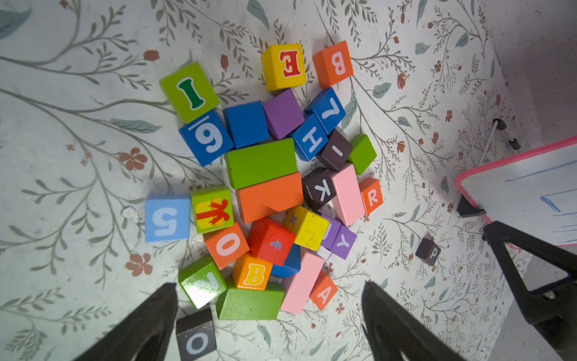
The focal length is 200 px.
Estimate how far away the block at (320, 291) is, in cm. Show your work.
True span ≈ 3.0 cm
Opposite edges: (313, 302), (330, 279)
Apparent span = √((330 - 313)² + (302 - 279)²) = 29 px
Depth = focal length · true span / apparent span = 200 · 3.0 / 29 = 20.7 cm
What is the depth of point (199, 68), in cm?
13.6
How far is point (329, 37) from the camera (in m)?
0.194
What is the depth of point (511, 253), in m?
0.190
